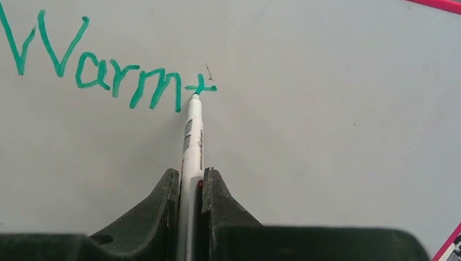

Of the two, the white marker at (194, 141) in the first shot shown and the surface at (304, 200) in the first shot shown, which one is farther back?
the surface at (304, 200) in the first shot shown

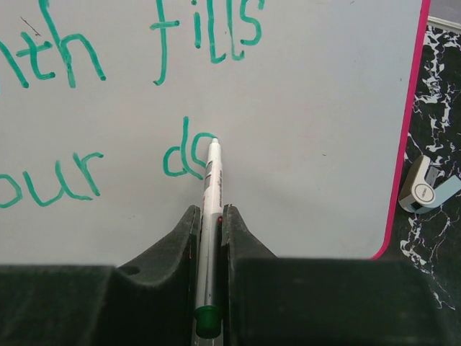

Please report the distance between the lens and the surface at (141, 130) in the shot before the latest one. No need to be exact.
22cm

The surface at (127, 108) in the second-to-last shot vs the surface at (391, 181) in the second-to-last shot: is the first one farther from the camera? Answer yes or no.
no

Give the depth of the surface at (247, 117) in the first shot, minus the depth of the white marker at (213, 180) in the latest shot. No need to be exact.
6cm

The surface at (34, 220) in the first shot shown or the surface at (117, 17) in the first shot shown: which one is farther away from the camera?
the surface at (34, 220) in the first shot shown

